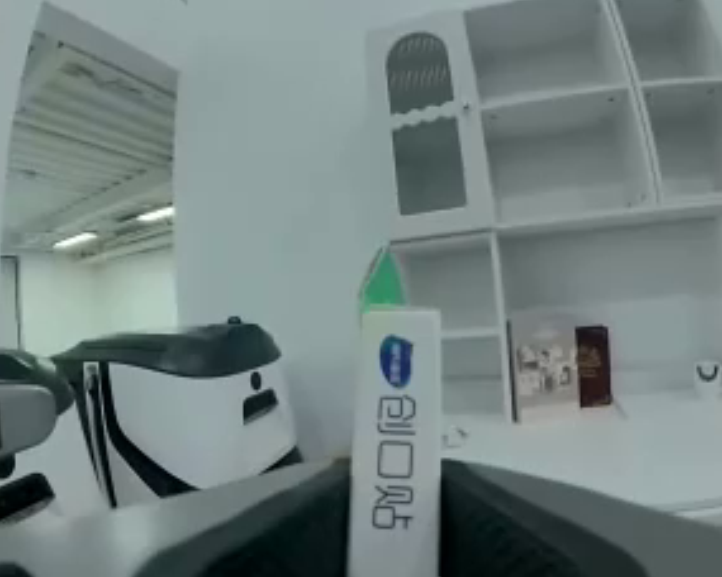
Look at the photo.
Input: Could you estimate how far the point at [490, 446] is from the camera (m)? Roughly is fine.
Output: approximately 0.81 meters
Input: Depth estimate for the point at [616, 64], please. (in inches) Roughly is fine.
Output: approximately 31 inches
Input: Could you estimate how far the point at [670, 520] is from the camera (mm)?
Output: approximately 56 millimeters
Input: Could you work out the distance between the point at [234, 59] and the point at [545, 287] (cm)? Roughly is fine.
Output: approximately 167 centimeters
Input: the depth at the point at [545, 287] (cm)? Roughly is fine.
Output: approximately 108 centimeters
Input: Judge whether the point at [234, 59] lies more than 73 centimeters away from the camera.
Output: yes
